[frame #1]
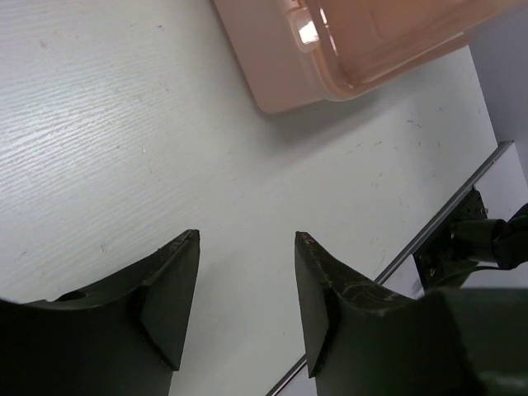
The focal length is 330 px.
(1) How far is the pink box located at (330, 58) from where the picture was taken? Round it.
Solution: Roughly 0.22m
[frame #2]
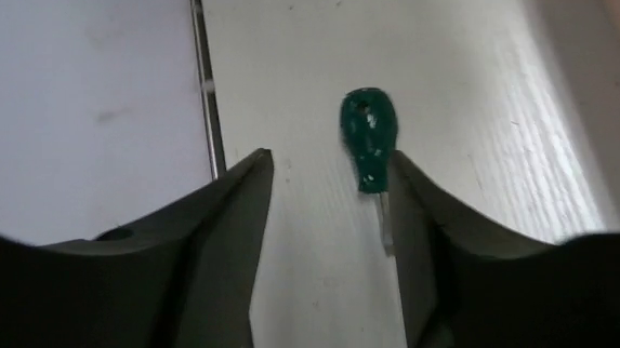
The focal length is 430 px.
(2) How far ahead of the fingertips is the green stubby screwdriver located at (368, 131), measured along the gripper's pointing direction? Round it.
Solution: Roughly 0.06m
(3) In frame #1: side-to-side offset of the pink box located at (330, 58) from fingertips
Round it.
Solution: Right 0.05m
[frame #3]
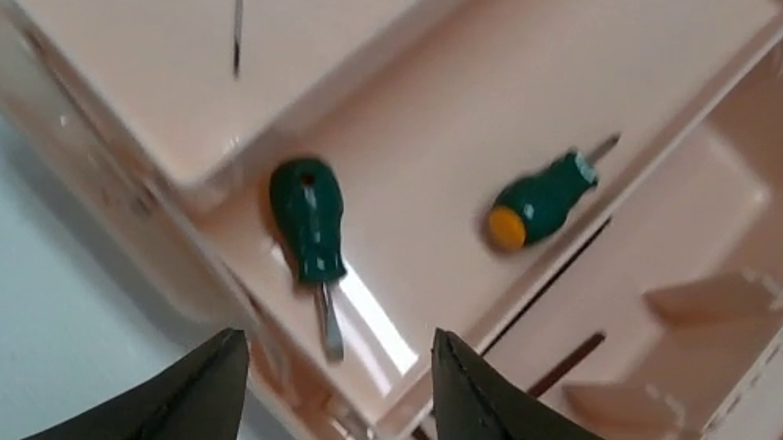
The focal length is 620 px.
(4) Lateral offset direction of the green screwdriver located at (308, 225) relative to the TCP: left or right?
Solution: Left
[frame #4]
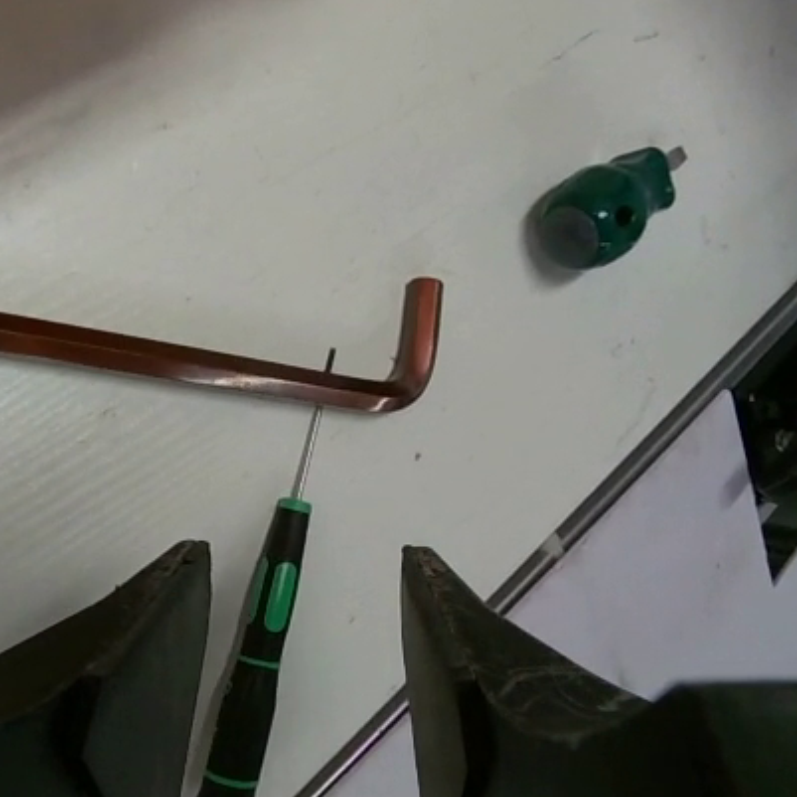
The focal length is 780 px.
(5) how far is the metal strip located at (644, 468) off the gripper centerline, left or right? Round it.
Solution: Right 0.14m
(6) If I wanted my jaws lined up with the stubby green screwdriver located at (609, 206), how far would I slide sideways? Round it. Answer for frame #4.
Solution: Right 0.10m
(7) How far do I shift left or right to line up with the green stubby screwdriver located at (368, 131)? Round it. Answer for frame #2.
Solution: Right 0.02m
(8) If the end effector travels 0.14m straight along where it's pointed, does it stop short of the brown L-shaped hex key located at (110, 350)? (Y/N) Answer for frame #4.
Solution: N
